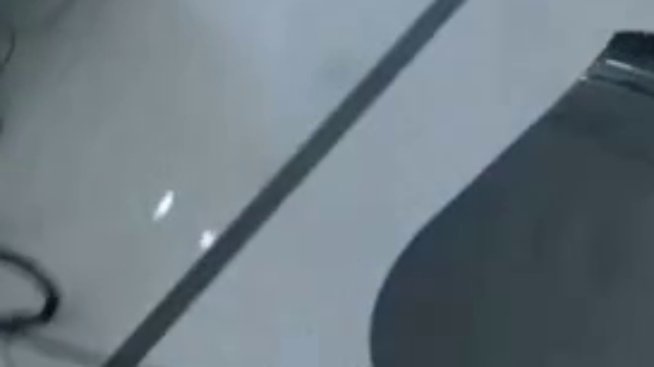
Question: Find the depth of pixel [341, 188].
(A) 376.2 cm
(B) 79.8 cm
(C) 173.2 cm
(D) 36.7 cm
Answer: C

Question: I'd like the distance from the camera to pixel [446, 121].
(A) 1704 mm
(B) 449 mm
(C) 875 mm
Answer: A

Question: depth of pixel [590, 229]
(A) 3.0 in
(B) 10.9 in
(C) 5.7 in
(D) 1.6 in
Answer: A

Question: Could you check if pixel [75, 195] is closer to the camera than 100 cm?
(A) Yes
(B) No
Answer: B

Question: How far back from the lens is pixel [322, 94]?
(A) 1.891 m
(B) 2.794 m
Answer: A

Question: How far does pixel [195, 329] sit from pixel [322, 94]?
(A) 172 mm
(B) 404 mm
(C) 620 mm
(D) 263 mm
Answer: C

